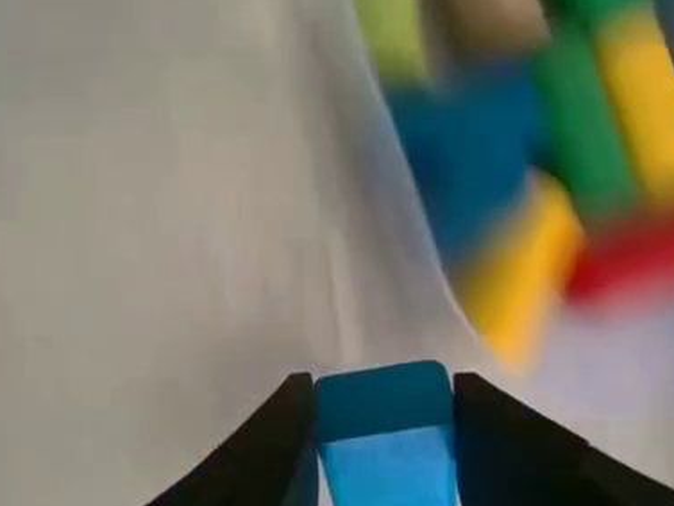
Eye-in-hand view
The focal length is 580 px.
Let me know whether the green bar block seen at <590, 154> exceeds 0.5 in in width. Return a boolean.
true
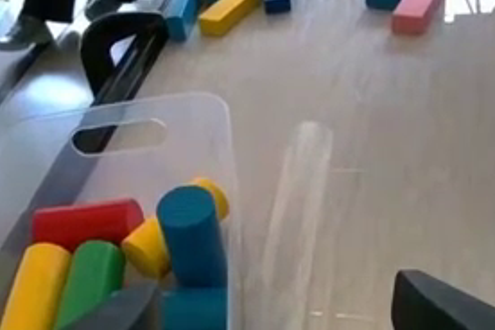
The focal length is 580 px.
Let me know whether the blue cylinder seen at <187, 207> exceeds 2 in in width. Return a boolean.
false
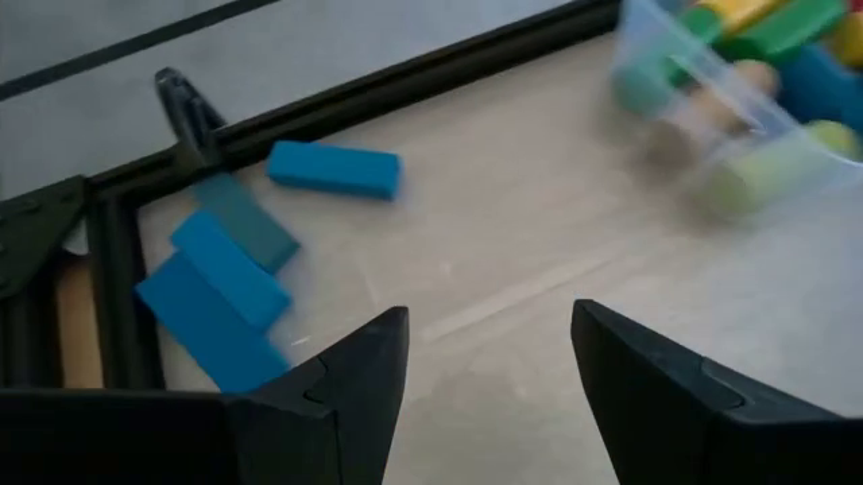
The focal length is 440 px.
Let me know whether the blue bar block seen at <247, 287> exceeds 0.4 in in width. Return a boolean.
true
